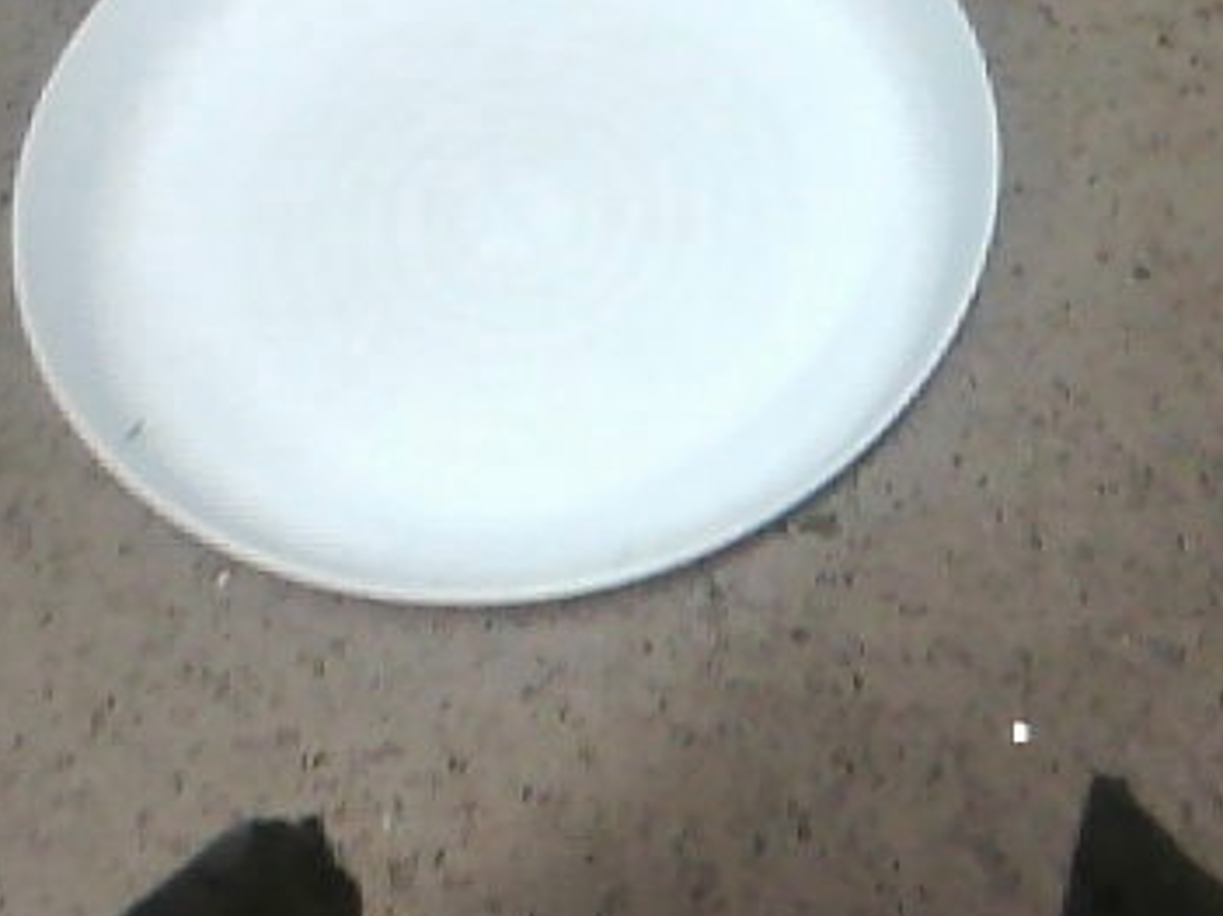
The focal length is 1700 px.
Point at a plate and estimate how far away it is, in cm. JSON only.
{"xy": [506, 196], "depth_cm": 33.5}
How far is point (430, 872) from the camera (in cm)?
28.3
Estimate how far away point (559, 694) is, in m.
0.294
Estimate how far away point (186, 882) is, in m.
0.104
